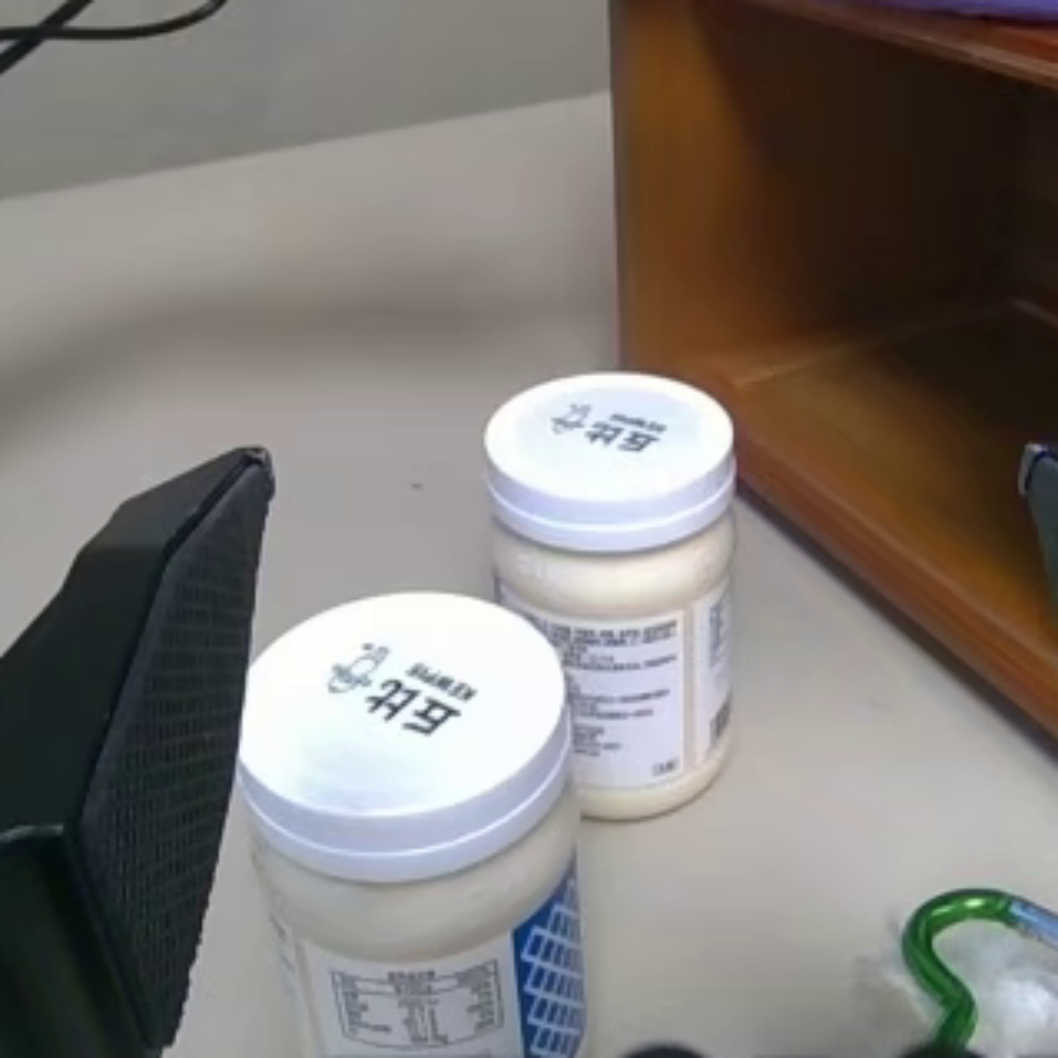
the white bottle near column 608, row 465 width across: 0.05 meters
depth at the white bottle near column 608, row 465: 0.26 meters
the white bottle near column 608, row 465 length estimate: 0.10 meters
